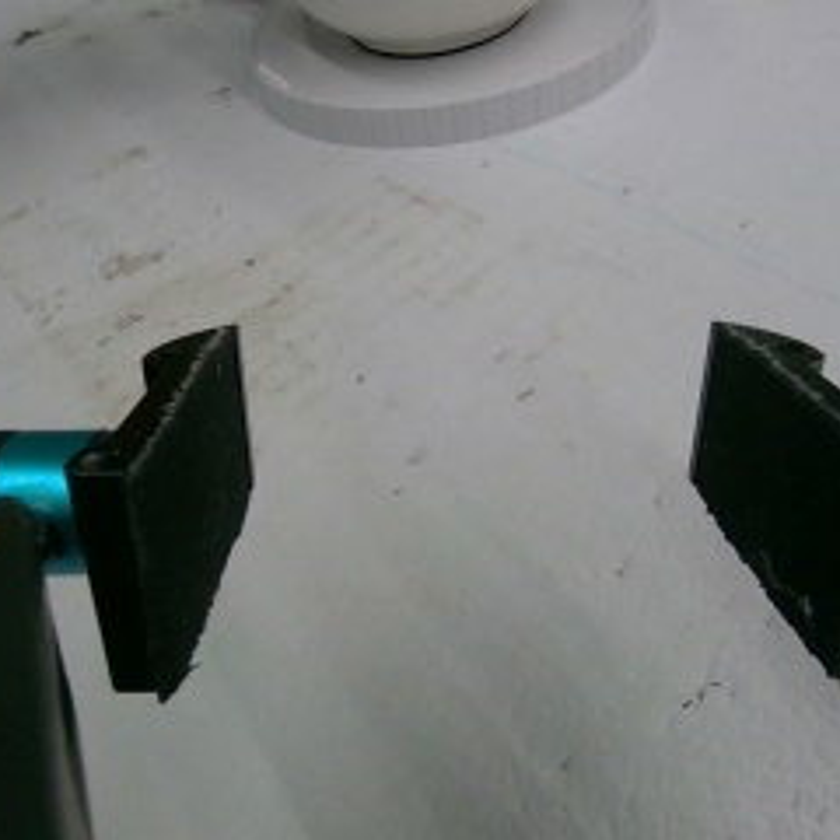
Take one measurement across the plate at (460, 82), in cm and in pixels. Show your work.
Real size ≈ 14.8 cm
Edge pixels: (253, 73), (628, 73)
Size in the image = 628 - 253 = 375 px
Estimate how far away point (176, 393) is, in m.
0.092
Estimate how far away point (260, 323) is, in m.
0.224
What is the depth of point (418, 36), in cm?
27.6
